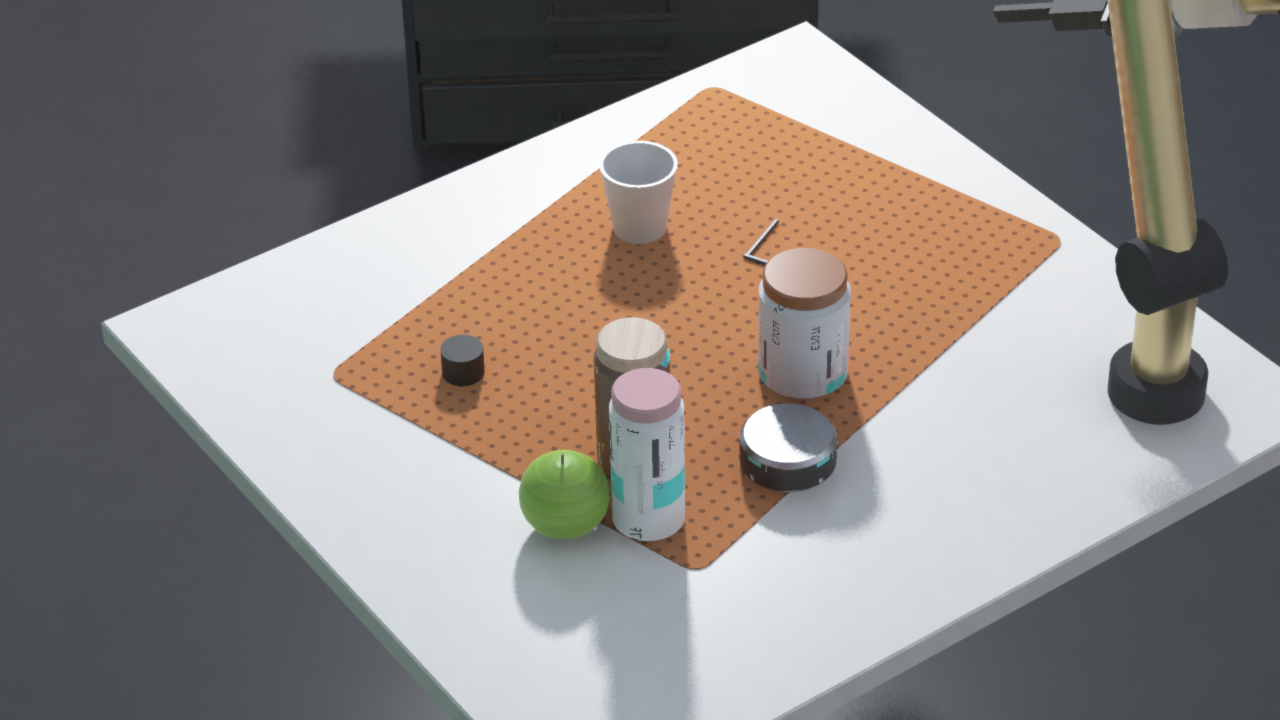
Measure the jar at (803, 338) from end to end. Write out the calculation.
Real size ≈ 13.4 cm
Edges: (802, 398), (805, 248)
Size in the image = sqrt((805 - 802)^2 + (398 - 248)^2) = 150 px
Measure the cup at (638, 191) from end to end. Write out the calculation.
Real size ≈ 9.8 cm
Edges: (638, 141), (638, 243)
Size in the image = 243 - 141 = 102 px
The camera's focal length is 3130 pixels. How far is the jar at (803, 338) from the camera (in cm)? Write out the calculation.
Distance from the camera = focal length * real size / size in the image = 3130 * 13.4 / 150 = 279.6 cm
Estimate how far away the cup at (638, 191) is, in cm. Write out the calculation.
Distance from the camera = focal length * real size / size in the image = 3130 * 9.8 / 102 = 300.7 cm
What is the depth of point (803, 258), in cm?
276.8
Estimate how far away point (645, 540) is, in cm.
265.5
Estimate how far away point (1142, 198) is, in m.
2.664
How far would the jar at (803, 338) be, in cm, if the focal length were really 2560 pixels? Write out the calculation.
Distance from the camera = focal length * real size / size in the image = 2560 * 13.4 / 150 = 228.7 cm
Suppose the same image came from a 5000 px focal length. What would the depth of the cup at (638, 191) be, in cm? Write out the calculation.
Distance from the camera = focal length * real size / size in the image = 5000 * 9.8 / 102 = 480.4 cm
